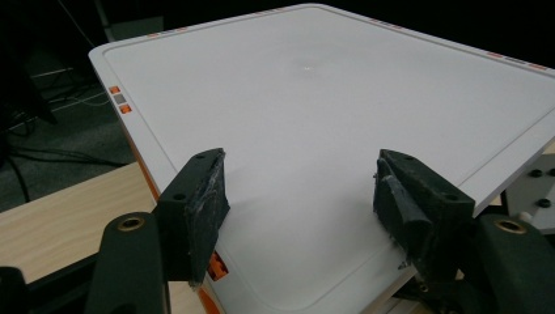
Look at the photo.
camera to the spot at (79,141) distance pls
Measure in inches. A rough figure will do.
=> I'd say 59 in.
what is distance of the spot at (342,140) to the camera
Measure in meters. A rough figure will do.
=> It's about 0.14 m away.
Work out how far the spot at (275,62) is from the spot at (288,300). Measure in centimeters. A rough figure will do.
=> That's roughly 18 cm.
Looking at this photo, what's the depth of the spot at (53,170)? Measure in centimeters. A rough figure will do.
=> 134 cm, roughly.
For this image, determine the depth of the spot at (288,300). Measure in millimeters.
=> It's roughly 72 mm from the lens.
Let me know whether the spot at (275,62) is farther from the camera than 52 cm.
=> No.
